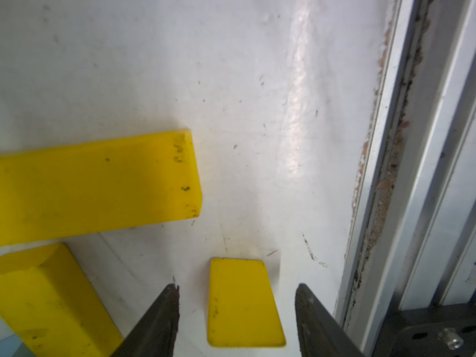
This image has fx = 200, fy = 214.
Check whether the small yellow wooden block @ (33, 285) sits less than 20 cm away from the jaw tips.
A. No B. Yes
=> B
